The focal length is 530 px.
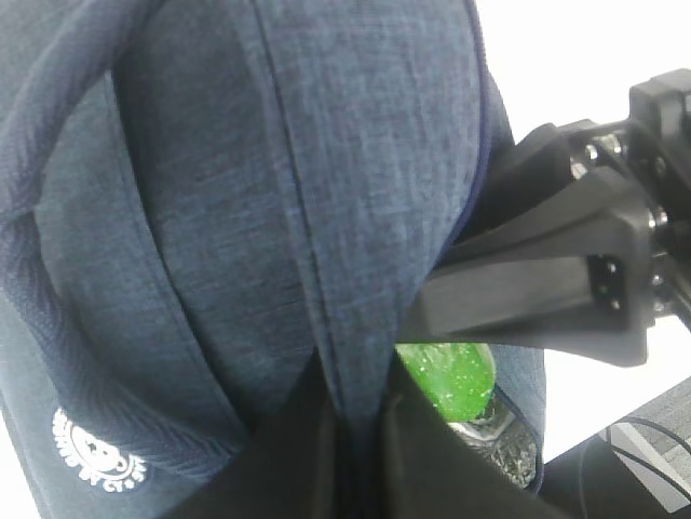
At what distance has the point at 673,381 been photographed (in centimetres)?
40.4

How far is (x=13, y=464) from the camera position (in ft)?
0.80

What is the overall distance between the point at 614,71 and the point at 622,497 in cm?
52.8

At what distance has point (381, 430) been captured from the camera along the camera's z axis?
82 mm

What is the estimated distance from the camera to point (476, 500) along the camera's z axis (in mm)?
64

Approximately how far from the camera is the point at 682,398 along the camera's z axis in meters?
1.37

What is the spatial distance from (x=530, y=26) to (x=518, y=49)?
1.3 cm

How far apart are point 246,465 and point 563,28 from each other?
11.45 inches

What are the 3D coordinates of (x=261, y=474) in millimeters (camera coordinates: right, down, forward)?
(-11, 31, 71)

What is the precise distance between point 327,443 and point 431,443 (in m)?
0.01

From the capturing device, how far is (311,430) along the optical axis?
0.265 feet

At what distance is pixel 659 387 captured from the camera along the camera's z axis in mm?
402

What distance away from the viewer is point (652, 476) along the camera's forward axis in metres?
0.65

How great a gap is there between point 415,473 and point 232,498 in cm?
2.3

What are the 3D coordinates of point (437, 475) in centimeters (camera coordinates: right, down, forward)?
(1.2, 3.1, 7.0)

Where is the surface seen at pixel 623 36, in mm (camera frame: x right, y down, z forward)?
(155, -115, 300)

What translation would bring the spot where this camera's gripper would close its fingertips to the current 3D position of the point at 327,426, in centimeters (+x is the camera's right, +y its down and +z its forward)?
(-0.5, -0.7, -3.7)

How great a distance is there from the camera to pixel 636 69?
0.31 metres
